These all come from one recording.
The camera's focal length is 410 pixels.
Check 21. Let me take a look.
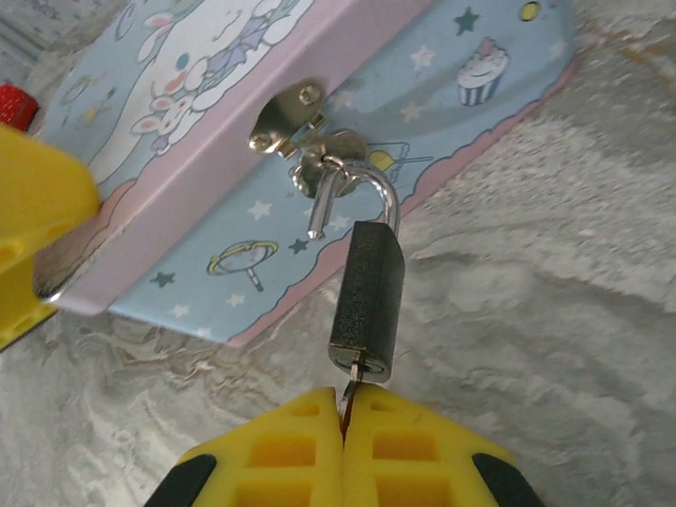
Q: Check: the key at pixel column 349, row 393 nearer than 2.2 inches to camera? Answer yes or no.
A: No.
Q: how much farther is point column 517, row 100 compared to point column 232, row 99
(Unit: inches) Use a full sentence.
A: The camera's distance to point column 517, row 100 is greater than its distance to point column 232, row 99 by 1.3 inches.
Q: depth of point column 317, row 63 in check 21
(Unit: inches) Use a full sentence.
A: Point column 317, row 63 in check 21 has a depth from the camera of 3.7 inches.
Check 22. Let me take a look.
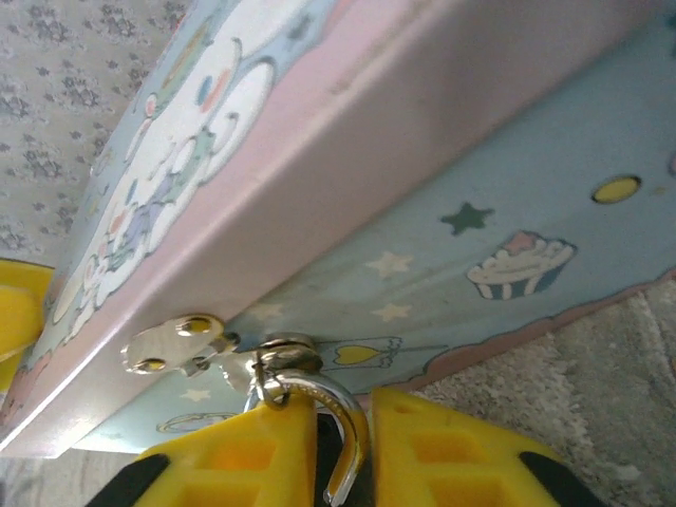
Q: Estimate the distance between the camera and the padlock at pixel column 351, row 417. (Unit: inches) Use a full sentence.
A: As far as I can tell, the padlock at pixel column 351, row 417 is 3.2 inches from the camera.
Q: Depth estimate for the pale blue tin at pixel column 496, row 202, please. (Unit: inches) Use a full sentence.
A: From the viewpoint of this photo, the pale blue tin at pixel column 496, row 202 is 2.2 inches away.
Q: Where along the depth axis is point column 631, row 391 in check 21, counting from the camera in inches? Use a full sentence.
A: The picture puts point column 631, row 391 in check 21 at a depth of 3.8 inches.
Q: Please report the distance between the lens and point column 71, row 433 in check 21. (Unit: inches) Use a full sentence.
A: Looking through the camera, point column 71, row 433 in check 21 is about 8.2 inches away.
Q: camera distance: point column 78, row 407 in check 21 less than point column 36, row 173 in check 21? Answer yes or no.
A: No.
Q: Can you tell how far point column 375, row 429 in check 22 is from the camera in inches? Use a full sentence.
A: The picture puts point column 375, row 429 in check 22 at a depth of 3.0 inches.
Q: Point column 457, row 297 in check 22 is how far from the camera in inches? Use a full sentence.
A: Point column 457, row 297 in check 22 lies at roughly 2.9 inches from the camera.
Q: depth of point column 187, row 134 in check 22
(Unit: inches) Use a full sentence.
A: The camera is separated from point column 187, row 134 in check 22 by 3.0 inches.
